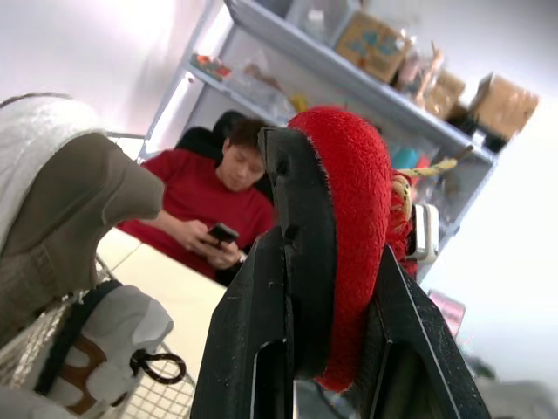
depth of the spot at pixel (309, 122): 7.7 centimeters.
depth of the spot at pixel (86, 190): 20.3 centimeters.
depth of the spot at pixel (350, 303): 6.5 centimeters.
